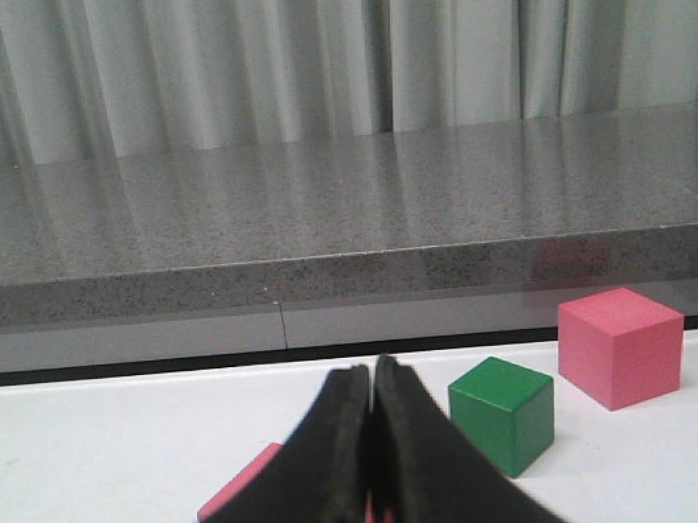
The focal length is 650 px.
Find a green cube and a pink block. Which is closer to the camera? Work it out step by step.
Green cube: pixel (503, 400), depth ≈ 39.4 cm
Pink block: pixel (620, 337), depth ≈ 43.7 cm
Compare the depths: 39.4 < 43.7
Answer: green cube
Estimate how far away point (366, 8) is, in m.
1.062
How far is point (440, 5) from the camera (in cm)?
107.5
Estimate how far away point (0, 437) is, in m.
0.502
